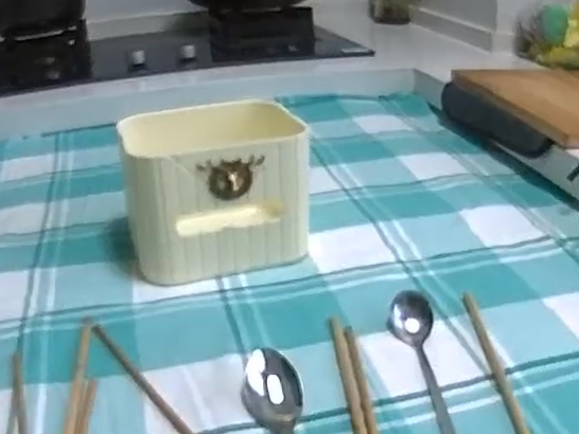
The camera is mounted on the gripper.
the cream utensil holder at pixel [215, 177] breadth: 15.7 centimetres
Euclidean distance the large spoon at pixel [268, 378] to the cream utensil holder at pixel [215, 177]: 18.8 centimetres
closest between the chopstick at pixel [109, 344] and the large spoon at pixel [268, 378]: The large spoon
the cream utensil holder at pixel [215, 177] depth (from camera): 53.8 centimetres
